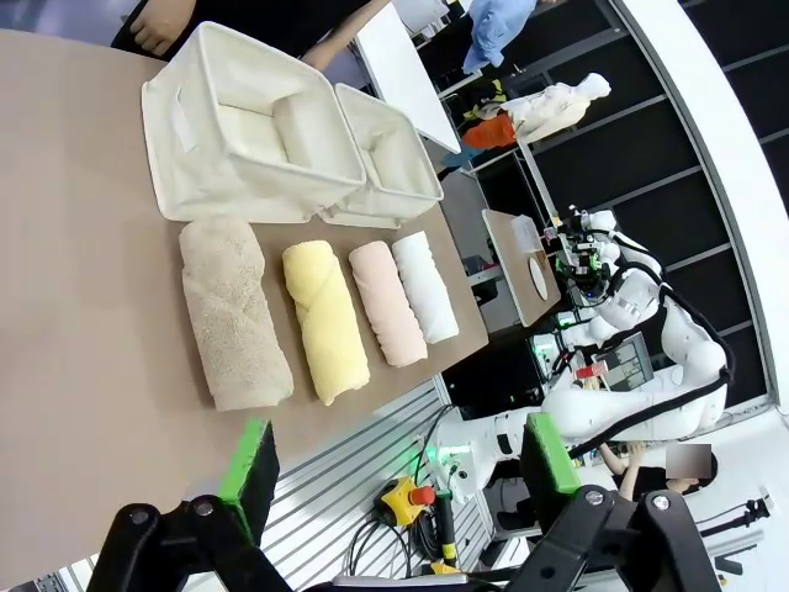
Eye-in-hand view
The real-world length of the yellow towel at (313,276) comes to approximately 203 mm.
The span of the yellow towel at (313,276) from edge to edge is 75 mm.
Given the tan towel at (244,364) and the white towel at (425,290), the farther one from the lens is the white towel.
